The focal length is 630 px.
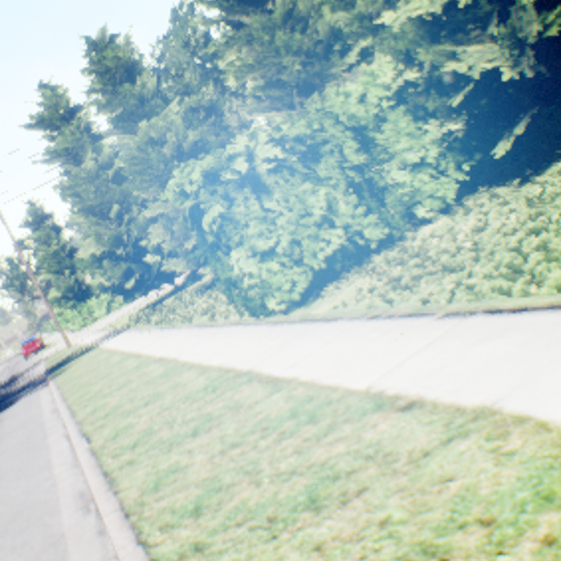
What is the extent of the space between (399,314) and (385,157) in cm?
517

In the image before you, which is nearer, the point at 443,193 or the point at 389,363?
the point at 389,363

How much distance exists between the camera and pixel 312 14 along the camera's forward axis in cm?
1700

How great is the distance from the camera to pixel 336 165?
10.7 metres

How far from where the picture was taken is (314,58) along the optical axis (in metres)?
16.9

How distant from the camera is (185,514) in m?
4.62

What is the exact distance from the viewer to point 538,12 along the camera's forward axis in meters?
9.00

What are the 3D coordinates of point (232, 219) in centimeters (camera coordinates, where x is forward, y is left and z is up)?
(988, 77, 99)

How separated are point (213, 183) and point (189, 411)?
13.0 ft

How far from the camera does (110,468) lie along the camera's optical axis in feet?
21.9

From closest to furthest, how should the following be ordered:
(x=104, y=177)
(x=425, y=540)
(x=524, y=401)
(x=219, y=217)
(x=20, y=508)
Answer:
(x=425, y=540) < (x=524, y=401) < (x=20, y=508) < (x=219, y=217) < (x=104, y=177)

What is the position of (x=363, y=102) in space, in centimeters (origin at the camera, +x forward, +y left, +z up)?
(1109, -140, 314)

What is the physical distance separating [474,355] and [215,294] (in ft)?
49.9

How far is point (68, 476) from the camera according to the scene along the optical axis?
7.77 m

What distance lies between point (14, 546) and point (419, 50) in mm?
7872

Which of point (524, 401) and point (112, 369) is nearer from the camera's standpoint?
point (524, 401)

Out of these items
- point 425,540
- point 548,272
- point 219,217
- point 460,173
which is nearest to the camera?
point 425,540

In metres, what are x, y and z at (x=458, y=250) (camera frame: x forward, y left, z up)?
(8.30, -2.08, 0.44)

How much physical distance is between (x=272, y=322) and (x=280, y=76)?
9.77m

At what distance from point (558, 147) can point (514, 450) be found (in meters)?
9.63

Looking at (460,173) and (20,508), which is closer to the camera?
(20,508)

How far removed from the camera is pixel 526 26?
851cm

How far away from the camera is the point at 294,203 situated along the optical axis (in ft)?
33.3
